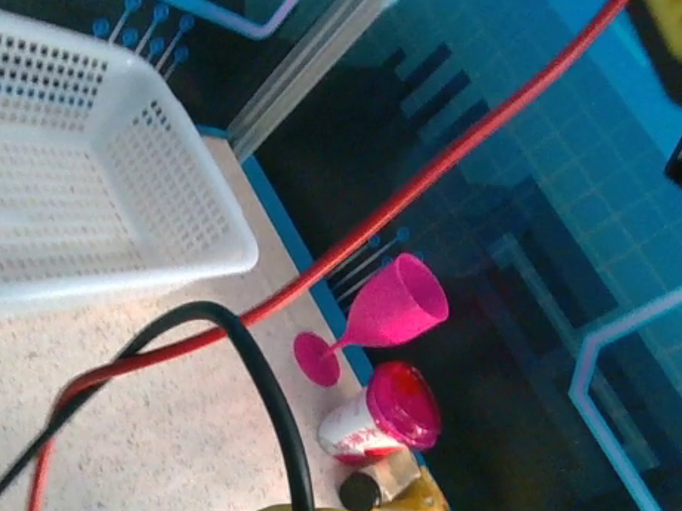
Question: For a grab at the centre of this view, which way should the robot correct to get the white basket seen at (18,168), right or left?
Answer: Left.

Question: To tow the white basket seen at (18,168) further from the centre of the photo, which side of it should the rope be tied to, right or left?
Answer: Left.

